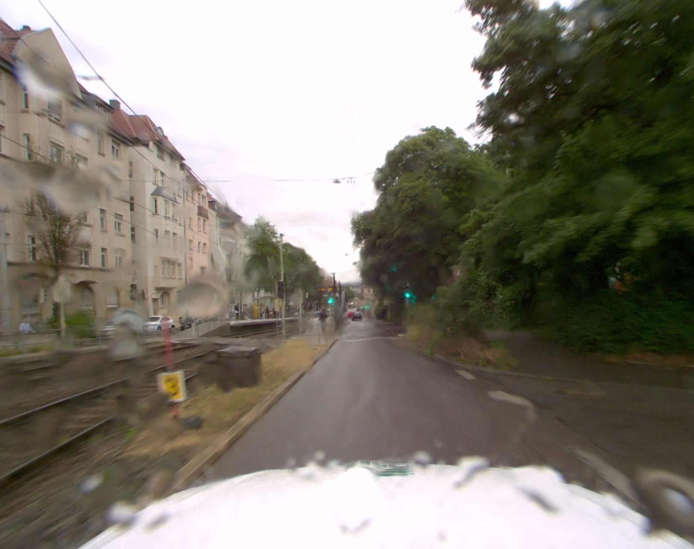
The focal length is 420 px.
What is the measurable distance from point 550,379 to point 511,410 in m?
2.35

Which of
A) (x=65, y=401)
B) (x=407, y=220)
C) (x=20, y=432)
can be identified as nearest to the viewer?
(x=20, y=432)

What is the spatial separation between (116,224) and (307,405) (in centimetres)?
3960

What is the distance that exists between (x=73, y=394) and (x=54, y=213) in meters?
20.9

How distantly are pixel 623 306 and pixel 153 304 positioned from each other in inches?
1847

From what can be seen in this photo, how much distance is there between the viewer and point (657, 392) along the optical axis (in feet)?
20.6

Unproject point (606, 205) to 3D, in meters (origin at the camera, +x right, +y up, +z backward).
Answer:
(4.90, 1.27, -7.65)

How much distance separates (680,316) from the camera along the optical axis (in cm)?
806

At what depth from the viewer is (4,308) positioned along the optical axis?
23892mm

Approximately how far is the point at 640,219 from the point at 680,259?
2.51m

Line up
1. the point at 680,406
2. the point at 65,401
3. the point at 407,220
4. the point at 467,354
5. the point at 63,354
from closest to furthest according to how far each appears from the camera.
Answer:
1. the point at 680,406
2. the point at 65,401
3. the point at 467,354
4. the point at 63,354
5. the point at 407,220

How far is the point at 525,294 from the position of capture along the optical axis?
1729 cm

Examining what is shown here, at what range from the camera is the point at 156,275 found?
4634cm

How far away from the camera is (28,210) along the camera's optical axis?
25.6 m

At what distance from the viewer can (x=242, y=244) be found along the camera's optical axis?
261 feet

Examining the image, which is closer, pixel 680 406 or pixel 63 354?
pixel 680 406

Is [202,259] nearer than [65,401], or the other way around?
[65,401]

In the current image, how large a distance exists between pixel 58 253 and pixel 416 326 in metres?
21.4

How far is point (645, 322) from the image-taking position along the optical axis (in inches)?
320

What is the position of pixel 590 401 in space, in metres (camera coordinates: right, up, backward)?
(3.84, -1.97, -6.21)

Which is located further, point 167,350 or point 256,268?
point 256,268

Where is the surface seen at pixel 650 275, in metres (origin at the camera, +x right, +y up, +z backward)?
(6.89, -0.03, -9.04)

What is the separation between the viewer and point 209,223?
65.8 m
